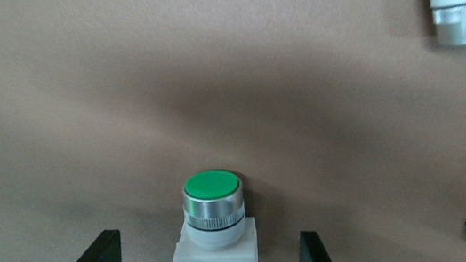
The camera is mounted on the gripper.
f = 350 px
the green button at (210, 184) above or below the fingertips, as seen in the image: above
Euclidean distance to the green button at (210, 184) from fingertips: 0.032 meters
